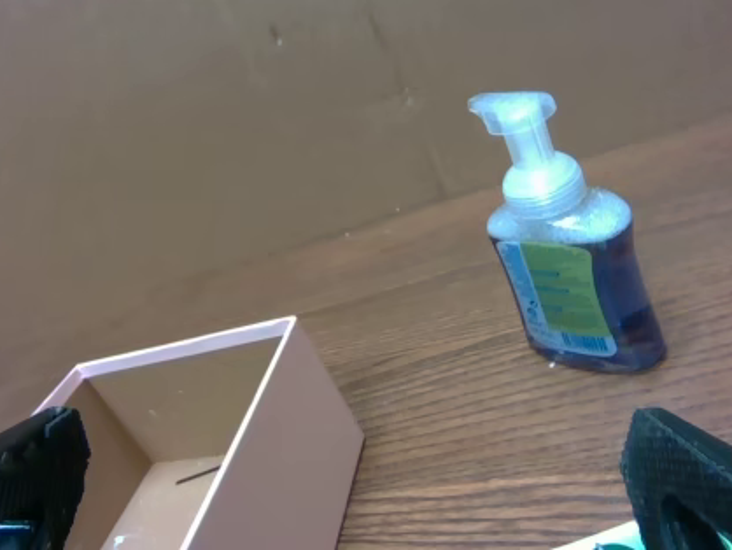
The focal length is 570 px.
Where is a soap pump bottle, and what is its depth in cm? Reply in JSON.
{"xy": [559, 226], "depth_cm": 29.8}
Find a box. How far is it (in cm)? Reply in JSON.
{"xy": [221, 400], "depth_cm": 37.9}
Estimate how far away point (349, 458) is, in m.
0.346
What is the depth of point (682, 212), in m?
0.431
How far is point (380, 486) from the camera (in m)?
0.329
